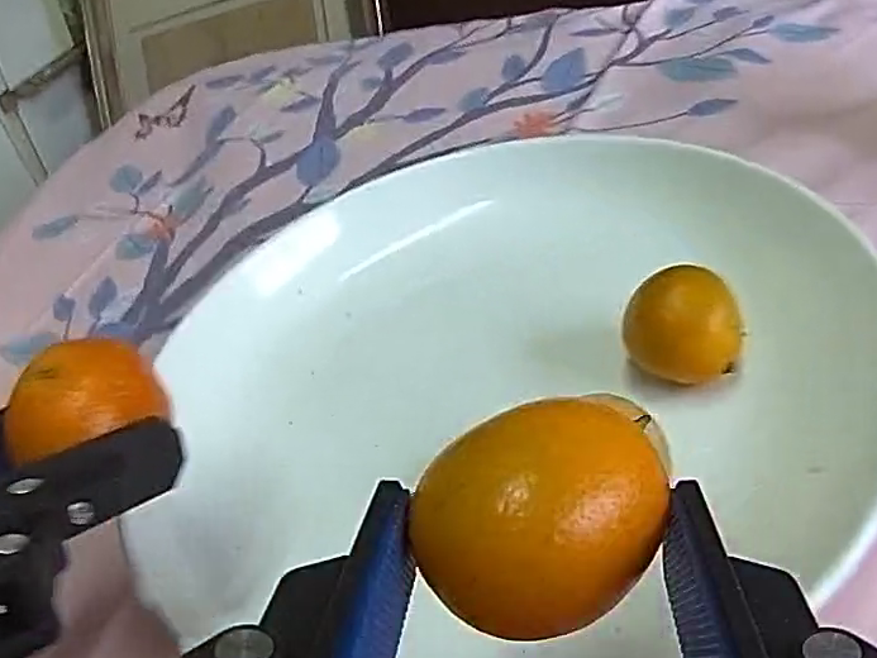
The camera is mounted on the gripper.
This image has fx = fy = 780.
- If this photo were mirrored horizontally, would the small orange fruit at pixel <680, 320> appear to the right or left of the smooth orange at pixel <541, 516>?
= left
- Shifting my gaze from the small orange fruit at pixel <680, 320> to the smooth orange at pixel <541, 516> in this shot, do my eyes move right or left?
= left
